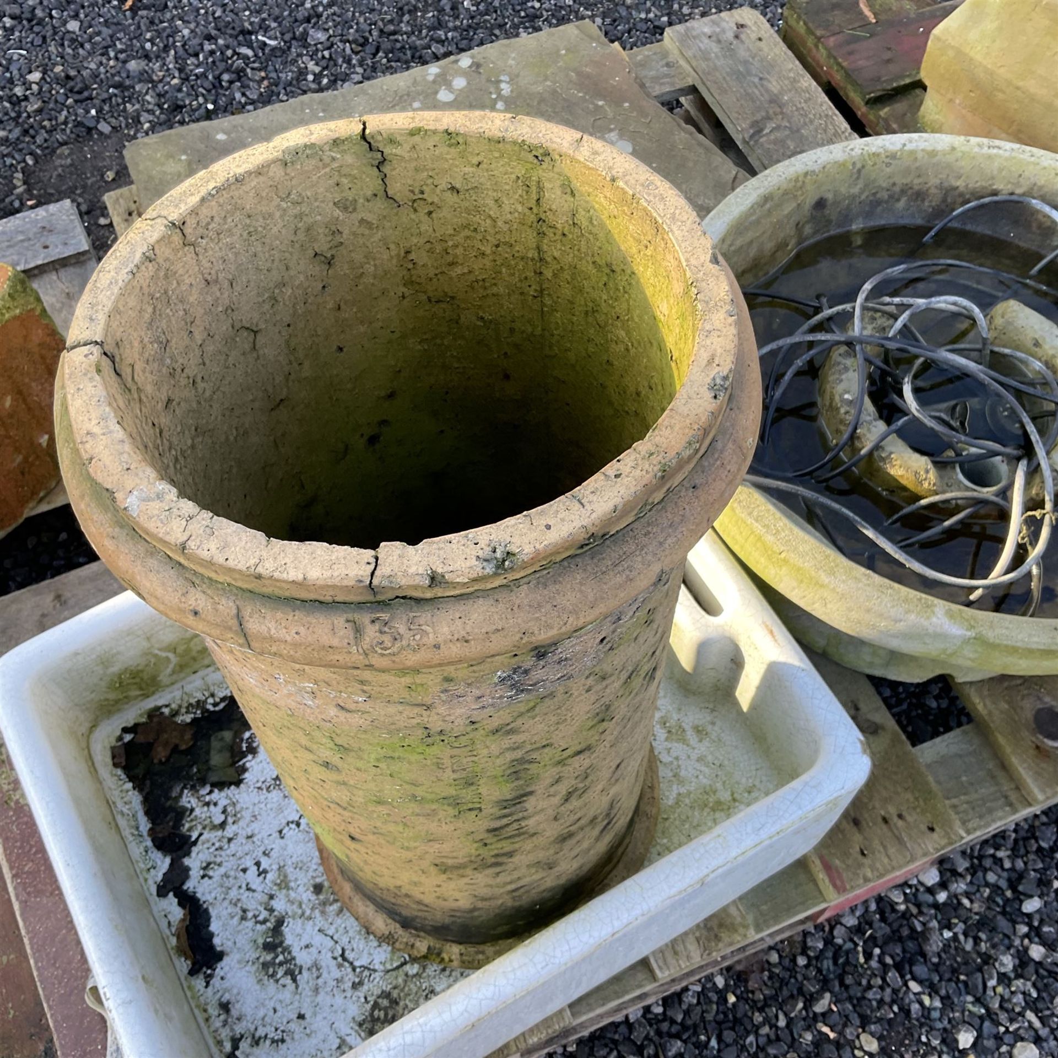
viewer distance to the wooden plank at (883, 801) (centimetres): 111.5
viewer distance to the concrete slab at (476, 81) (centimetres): 146.1
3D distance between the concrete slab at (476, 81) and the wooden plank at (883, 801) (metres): 0.834
